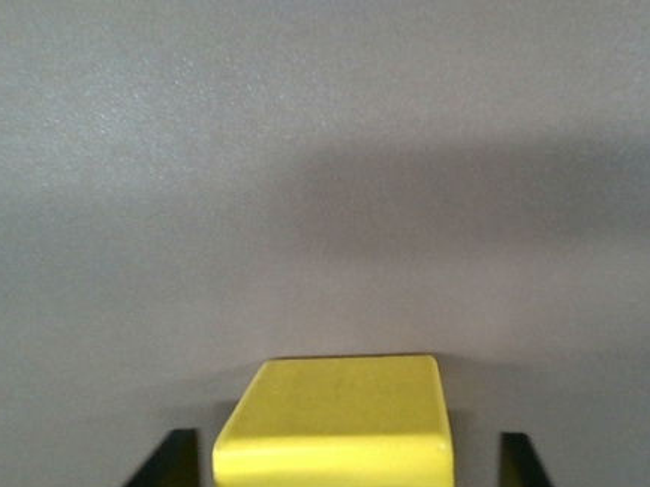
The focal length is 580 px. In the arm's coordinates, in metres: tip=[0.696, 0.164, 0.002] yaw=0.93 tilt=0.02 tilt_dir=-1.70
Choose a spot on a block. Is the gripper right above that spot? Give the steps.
Block: pixel (333, 456)
Going straight down, the gripper lands at: (355, 453)
Gap right in the image ≈ -0.001 m
Gap up in the image ≈ 0.022 m
Image right, in the arm's axes = (cos(yaw), sin(yaw)) = (cos(0.93), sin(0.93)) = (0.598, 0.802)
Image up, in the arm's axes = (-sin(yaw), cos(yaw)) = (-0.802, 0.598)
Move = gap right · image right + gap up · image up = -0.001 · (0.598, 0.802) + 0.022 · (-0.802, 0.598) = (-0.018, 0.012) m
Target = tip + move = (0.696, 0.164) + (-0.018, 0.012) = (0.678, 0.176) m
Length of the move = √((-0.018)² + 0.012²) = 0.022 m
Lined up (within 0.02 m)? 0.022 ≥ 0.02, so no
